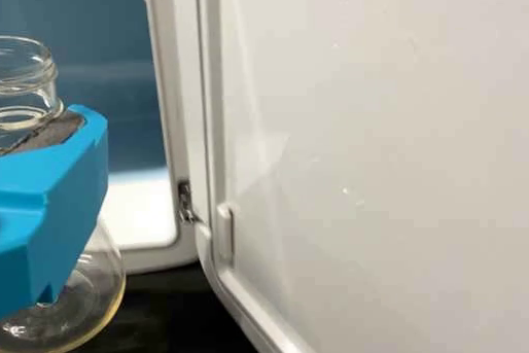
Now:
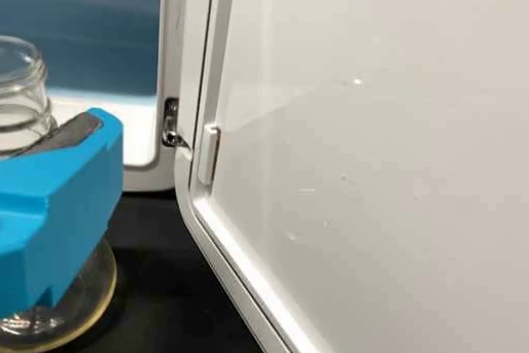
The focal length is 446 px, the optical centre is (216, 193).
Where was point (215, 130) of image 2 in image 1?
[228, 214]
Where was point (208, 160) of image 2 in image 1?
[226, 239]
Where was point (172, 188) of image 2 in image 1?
[196, 262]
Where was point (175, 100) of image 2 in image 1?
[187, 182]
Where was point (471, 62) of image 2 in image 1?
[446, 174]
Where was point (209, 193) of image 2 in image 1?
[232, 266]
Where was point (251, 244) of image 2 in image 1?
[281, 315]
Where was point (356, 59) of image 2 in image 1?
[344, 161]
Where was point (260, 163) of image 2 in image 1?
[276, 242]
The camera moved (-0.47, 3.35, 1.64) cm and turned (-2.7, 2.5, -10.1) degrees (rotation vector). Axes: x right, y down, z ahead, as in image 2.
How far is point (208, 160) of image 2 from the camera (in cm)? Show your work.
Match in image 1: (226, 239)
Lens distortion: small
Corrected for the turn = (226, 239) rotated by (2.7, -2.5, 10.1) degrees = (200, 217)
Shift in y = 217 - 160 = 57 px
Pixels from centre = 217 - 193 = 24 px
Depth = (focal length * move down - pixels from centre * move ahead) / shift = (446 * 3.35 - 24 * 1.64) / 57 = (1494.1 - 39.36) / 57 = 1454.74 / 57 = 25.5 cm
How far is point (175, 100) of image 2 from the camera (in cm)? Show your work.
Match in image 1: (187, 182)
Lens distortion: small
Corrected for the turn = (187, 182) rotated by (2.7, -2.5, 10.1) degrees = (172, 154)
Shift in y = 154 - 100 = 54 px
Pixels from centre = 154 - 193 = -39 px
Depth = (focal length * move down - pixels from centre * move ahead) / shift = (446 * 3.35 - (-39) * 1.64) / 54 = (1494.1 - (-63.96)) / 54 = 1558.06 / 54 = 28.9 cm
